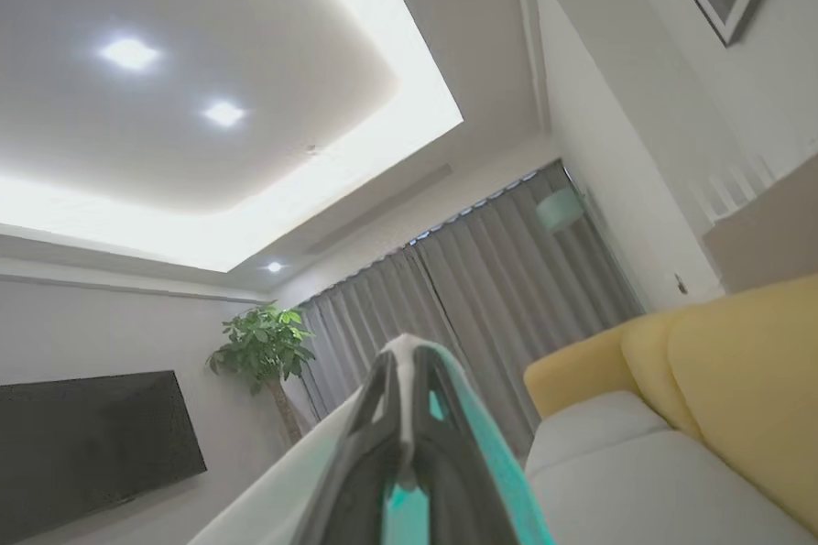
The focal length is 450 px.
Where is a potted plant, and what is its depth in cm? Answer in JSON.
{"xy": [262, 354], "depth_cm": 368.2}
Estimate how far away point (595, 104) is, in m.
2.078
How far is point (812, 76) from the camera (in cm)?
110.2
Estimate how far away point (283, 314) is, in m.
3.786
